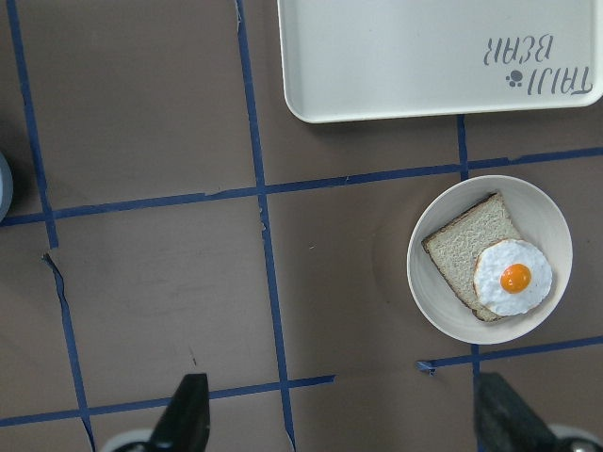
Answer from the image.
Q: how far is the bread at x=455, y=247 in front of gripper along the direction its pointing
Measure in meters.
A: 0.351 m
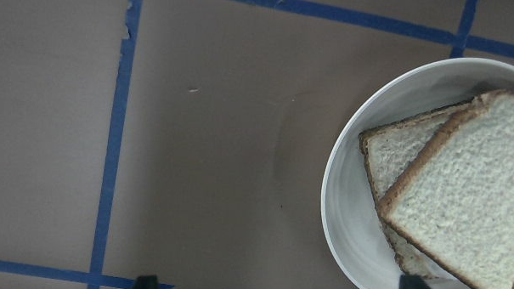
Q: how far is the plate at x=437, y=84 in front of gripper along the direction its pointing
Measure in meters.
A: 0.137 m
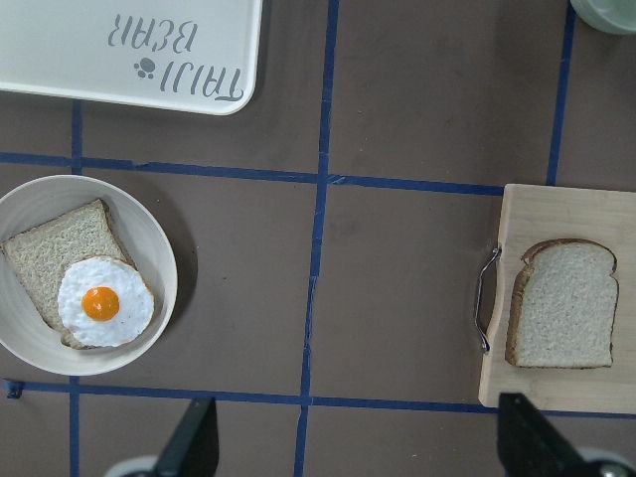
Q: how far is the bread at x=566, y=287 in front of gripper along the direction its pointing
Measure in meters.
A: 0.309 m
